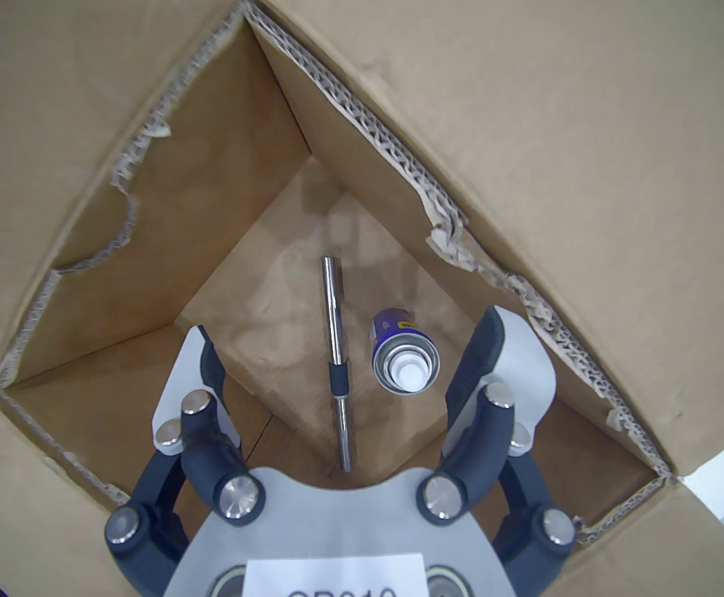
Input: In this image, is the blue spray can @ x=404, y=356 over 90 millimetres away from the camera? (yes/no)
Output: Yes
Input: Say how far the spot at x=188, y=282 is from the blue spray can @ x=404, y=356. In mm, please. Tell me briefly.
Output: I get 194 millimetres.
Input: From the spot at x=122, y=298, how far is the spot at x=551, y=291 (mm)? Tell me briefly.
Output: About 241 millimetres.
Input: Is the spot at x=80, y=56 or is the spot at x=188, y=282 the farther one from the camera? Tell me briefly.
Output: The more distant is the spot at x=188, y=282.
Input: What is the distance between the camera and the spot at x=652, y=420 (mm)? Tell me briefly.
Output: Close to 115 millimetres.
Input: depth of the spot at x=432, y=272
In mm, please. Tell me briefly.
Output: That's 237 millimetres.
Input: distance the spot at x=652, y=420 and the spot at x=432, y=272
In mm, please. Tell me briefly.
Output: My estimate is 160 millimetres.
